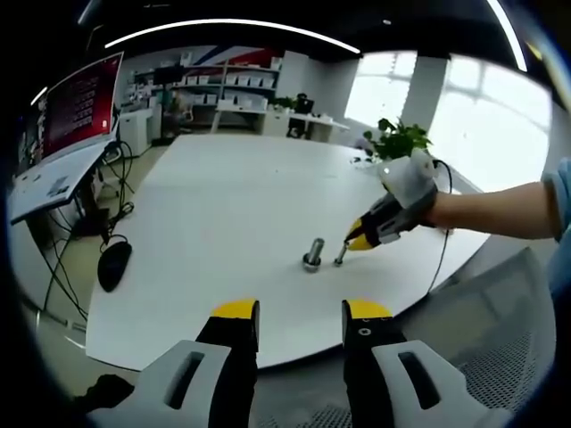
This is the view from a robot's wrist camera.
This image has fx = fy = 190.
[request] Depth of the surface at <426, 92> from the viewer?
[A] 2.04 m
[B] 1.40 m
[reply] [A] 2.04 m
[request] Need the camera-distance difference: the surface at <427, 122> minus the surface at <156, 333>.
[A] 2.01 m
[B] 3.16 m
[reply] [A] 2.01 m
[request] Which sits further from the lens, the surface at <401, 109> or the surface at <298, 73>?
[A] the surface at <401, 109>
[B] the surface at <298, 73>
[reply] [B] the surface at <298, 73>
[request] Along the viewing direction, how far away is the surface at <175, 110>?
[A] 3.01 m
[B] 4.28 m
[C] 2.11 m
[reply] [A] 3.01 m
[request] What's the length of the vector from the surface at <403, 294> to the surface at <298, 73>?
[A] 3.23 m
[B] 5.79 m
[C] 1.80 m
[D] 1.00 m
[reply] [B] 5.79 m
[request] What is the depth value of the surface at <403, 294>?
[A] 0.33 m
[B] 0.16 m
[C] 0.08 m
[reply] [A] 0.33 m
